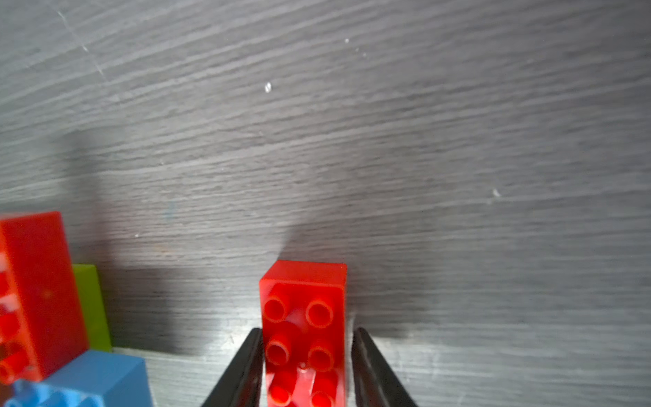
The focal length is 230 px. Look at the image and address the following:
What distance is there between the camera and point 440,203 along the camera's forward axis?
3.52 inches

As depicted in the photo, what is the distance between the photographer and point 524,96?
0.265 ft

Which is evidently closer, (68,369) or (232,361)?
(232,361)

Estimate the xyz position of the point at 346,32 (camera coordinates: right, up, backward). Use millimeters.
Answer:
(8, 58, -86)

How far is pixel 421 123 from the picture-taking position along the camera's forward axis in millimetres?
87

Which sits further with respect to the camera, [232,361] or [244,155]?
[244,155]

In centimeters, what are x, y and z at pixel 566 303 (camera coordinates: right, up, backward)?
(8.5, -3.3, -8.7)

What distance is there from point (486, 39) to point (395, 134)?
0.039m

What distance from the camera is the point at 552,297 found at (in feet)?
0.288

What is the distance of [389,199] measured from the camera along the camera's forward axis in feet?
0.303

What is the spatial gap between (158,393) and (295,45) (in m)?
0.184

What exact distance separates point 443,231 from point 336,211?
41mm

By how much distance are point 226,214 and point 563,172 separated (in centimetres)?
12.7

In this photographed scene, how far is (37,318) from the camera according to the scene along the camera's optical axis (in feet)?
0.288

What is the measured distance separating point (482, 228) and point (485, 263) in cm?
1.2

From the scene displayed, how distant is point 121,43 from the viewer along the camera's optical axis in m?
0.101

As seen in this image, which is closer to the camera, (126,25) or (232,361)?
(232,361)

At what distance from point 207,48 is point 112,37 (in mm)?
49

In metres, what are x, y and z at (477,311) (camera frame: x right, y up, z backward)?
(0.058, -0.039, -0.093)

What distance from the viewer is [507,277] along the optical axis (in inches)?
3.52

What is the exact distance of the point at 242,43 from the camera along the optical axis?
9.2cm
